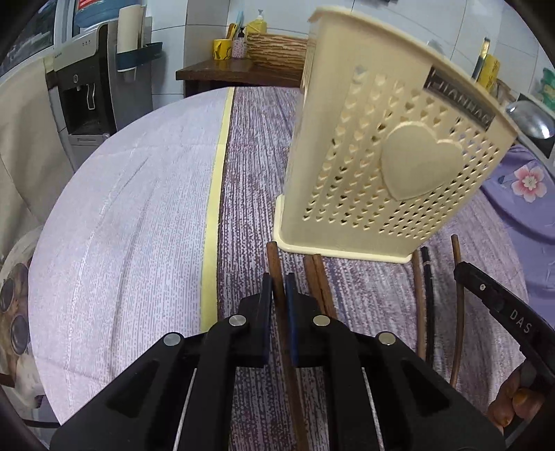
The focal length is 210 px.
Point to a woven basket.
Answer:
(277,52)

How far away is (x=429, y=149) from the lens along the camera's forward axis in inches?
3.23

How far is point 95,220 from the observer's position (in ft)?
0.481

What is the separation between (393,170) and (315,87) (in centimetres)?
5.8

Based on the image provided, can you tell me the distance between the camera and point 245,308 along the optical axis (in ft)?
0.290

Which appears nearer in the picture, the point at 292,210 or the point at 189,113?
the point at 292,210

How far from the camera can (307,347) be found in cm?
6.6

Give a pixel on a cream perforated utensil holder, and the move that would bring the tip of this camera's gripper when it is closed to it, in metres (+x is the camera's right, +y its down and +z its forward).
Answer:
[382,163], offset (0.053, -0.065, -0.036)

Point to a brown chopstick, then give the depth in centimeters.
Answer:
(274, 263), 14.5 centimeters

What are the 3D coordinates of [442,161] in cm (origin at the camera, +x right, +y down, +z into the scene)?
(8.9, -3.4, 8.6)

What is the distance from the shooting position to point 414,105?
68mm

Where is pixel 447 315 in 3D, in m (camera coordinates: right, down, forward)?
(0.160, 0.085, 0.139)

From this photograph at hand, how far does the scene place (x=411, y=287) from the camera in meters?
0.155

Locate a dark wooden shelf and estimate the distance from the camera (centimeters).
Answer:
(239, 71), 55.5 centimeters

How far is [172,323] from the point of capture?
0.371 ft

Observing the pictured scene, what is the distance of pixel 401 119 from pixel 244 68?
0.726 m

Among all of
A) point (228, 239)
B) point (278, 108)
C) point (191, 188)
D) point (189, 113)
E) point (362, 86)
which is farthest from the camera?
point (278, 108)

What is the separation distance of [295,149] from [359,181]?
38 millimetres

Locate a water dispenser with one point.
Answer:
(86, 93)

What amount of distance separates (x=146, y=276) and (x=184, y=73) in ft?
2.426

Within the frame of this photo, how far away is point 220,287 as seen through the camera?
0.136 metres

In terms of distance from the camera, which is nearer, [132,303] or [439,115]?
[439,115]
